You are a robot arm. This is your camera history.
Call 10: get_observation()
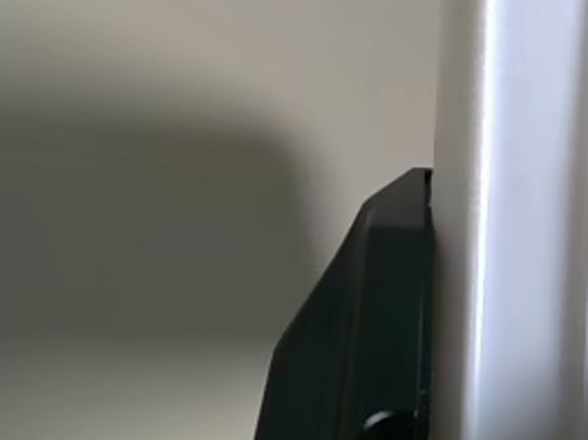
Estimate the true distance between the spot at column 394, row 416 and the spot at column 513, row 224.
approx 1.1 inches

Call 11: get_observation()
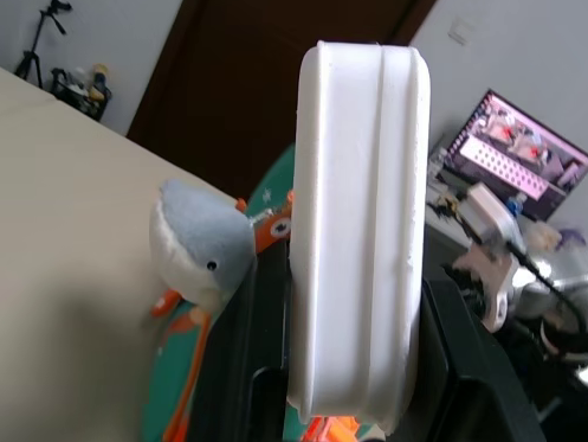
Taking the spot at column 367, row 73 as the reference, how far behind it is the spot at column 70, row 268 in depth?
My estimate is 14.9 inches.

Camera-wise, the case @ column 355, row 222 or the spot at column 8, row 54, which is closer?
The case @ column 355, row 222 is closer to the camera.

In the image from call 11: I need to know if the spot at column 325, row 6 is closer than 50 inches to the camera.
No

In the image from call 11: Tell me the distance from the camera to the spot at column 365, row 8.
Roughly 102.0 inches from the viewpoint.

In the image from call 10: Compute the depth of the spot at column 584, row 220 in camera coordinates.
I'd estimate 3.8 inches.

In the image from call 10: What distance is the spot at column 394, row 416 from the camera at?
Estimated at 3.2 inches.

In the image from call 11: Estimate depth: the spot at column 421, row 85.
About 3.9 inches from the camera.

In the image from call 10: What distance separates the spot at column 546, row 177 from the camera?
Around 3.8 inches.

